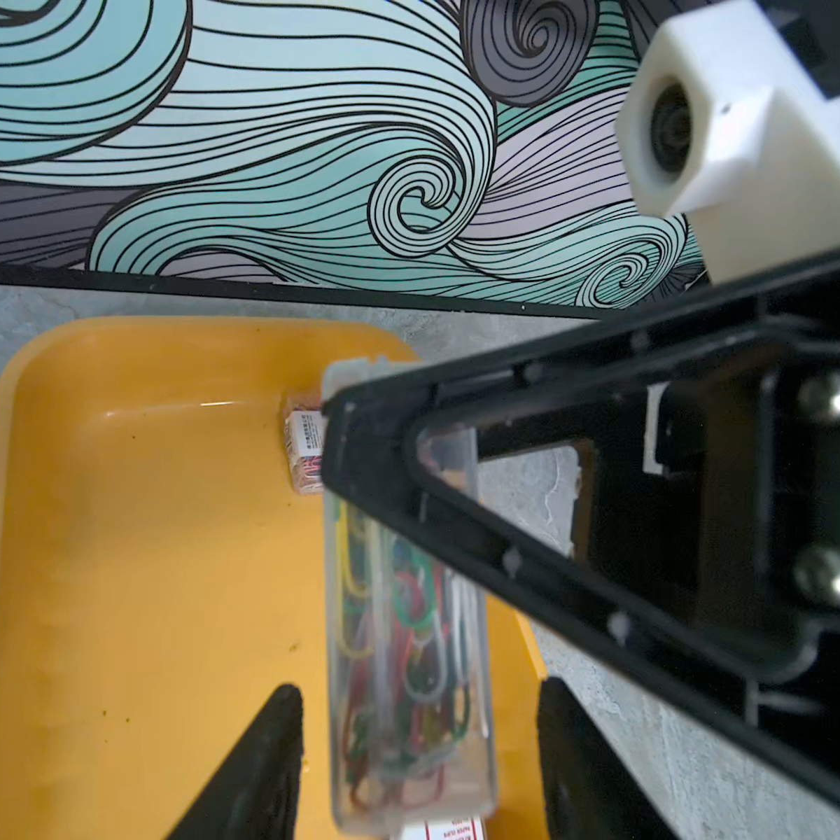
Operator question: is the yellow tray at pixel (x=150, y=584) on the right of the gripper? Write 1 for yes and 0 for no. 0
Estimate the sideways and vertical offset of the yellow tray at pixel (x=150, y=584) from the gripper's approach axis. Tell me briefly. Move 0.156 metres left and 0.111 metres down.
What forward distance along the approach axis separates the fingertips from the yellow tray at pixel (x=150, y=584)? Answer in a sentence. The approach depth from the fingertips to the yellow tray at pixel (x=150, y=584) is about 0.144 metres.
